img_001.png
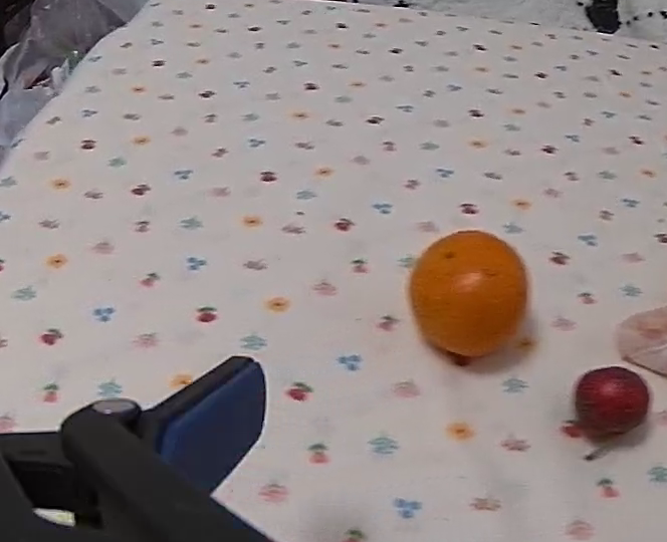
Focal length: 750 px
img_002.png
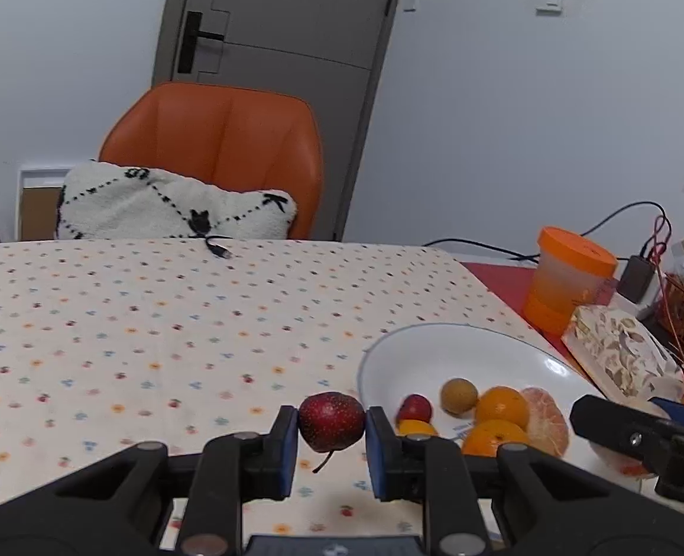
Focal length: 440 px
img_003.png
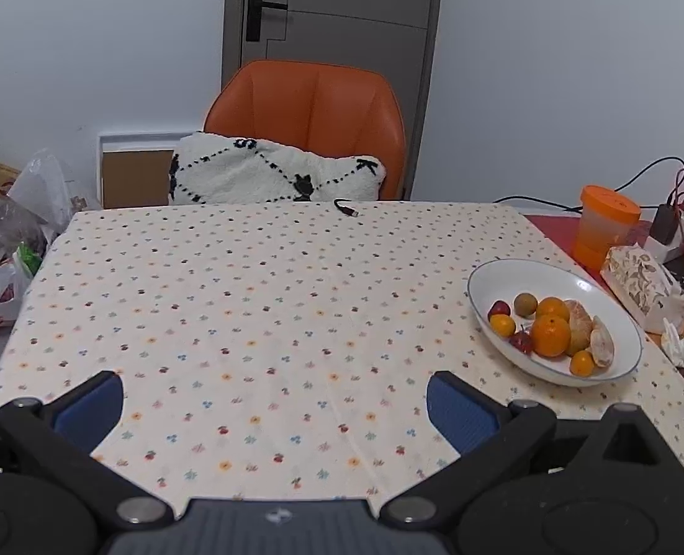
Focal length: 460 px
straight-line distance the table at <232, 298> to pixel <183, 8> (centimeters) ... 146.7
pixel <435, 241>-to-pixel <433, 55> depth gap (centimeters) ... 117.1
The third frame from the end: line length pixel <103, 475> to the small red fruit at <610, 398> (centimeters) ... 16.8
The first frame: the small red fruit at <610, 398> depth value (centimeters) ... 21.3
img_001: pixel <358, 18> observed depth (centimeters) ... 46.0
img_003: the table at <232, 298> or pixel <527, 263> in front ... table at <232, 298>
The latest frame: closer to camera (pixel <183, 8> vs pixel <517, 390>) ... pixel <517, 390>
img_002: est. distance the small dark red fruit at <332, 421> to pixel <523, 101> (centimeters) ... 114.9
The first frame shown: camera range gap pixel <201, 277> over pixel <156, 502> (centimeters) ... 19.3
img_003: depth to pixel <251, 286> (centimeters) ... 47.0
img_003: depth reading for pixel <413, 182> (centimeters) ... 208.5
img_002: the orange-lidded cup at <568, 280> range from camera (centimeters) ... 44.1
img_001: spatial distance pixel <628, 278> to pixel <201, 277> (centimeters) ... 16.7
